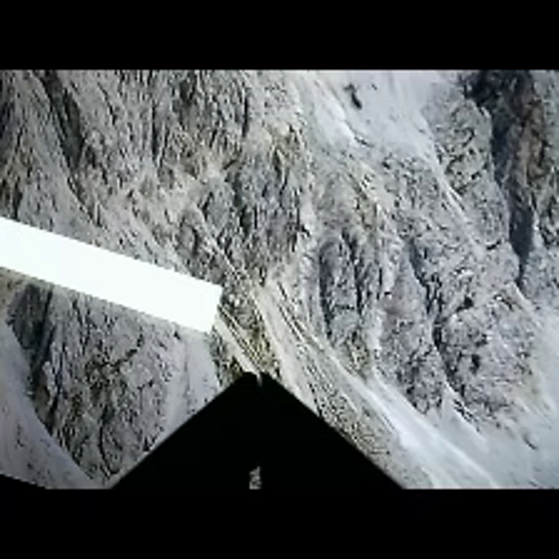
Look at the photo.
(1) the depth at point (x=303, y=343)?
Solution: About 37.3cm.
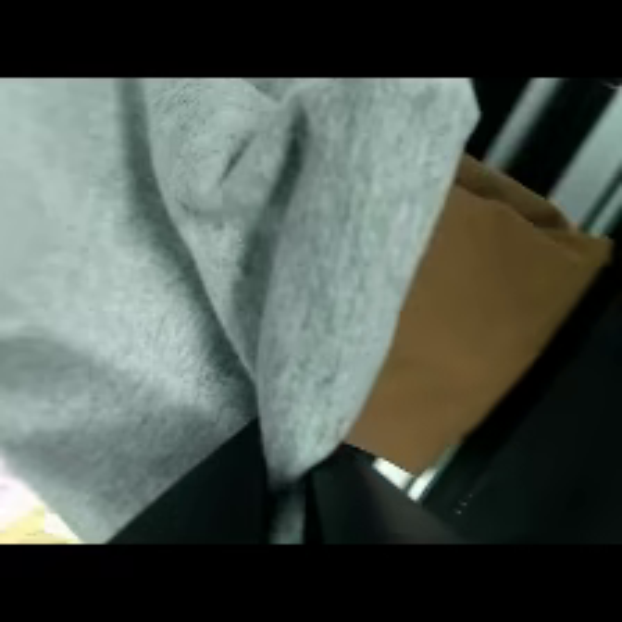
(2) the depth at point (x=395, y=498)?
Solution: About 13.9cm.
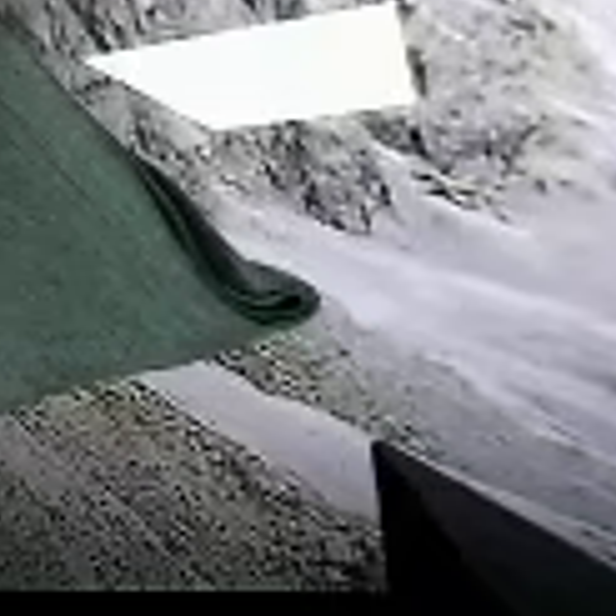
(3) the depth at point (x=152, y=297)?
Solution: About 34.1cm.
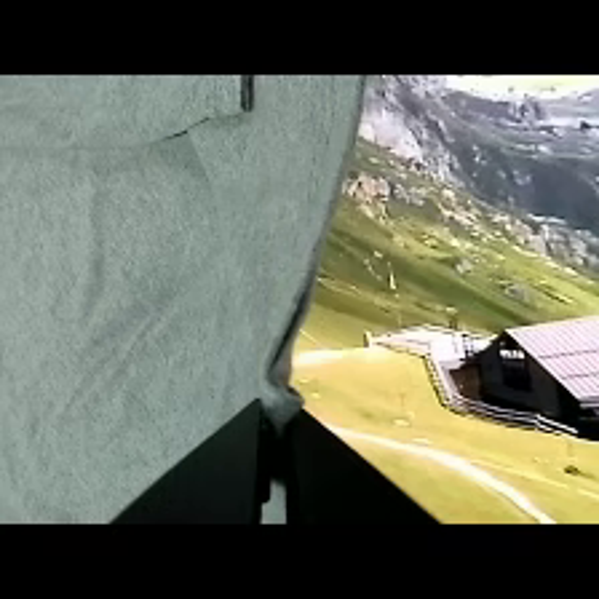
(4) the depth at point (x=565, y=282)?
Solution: About 31.3cm.
